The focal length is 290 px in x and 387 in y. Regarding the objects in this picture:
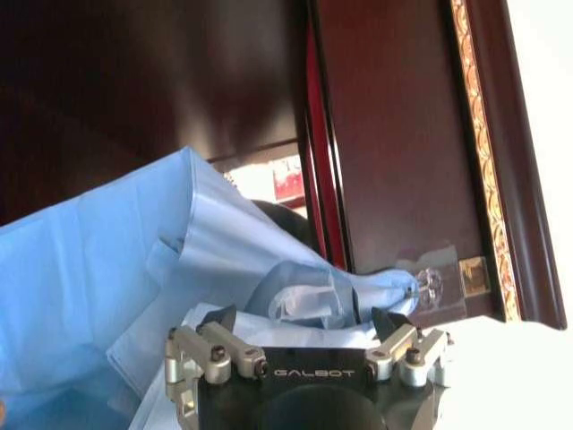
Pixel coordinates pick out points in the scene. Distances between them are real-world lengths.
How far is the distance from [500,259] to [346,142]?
0.166 metres

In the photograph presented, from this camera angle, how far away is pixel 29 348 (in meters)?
0.276

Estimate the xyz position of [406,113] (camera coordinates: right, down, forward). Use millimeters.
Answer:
(119, -80, 297)

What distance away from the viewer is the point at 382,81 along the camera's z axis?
0.984 ft

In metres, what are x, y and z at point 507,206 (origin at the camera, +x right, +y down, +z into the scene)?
(0.203, -0.007, 0.270)

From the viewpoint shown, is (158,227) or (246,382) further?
(158,227)

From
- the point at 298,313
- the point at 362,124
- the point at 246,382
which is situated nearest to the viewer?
the point at 246,382

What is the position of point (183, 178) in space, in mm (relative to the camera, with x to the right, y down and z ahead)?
(-103, -28, 281)

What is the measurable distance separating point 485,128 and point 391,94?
0.301 feet

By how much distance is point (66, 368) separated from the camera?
11.10 inches

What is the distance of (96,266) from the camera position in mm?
276

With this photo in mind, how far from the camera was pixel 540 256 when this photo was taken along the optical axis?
26.0 cm

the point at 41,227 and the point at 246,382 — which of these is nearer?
the point at 246,382

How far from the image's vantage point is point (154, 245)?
0.277 meters

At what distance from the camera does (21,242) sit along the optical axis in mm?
271

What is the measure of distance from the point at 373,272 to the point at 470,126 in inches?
5.65

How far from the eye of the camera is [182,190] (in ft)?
0.920

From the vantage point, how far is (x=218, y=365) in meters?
0.126

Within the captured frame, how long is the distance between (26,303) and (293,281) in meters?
0.252

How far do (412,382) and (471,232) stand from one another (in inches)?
8.11

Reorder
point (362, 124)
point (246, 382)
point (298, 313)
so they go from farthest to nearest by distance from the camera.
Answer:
1. point (362, 124)
2. point (298, 313)
3. point (246, 382)

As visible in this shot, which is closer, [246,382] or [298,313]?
[246,382]

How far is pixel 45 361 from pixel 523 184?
0.469 metres
